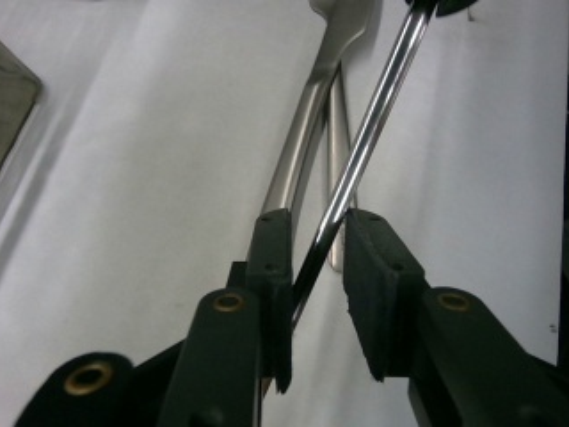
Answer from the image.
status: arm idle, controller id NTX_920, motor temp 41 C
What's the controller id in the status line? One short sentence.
The controller id is NTX_920.
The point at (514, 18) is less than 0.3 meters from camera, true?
yep
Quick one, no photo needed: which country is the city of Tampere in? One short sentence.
Tampere is in Finland.
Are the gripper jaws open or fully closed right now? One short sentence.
The gripper jaws are open, with a gap between them.
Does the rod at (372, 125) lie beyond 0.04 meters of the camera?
yep
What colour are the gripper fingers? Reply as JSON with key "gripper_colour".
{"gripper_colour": "black"}
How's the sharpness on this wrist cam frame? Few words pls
Slightly soft and grainy
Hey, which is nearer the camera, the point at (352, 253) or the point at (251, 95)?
the point at (352, 253)
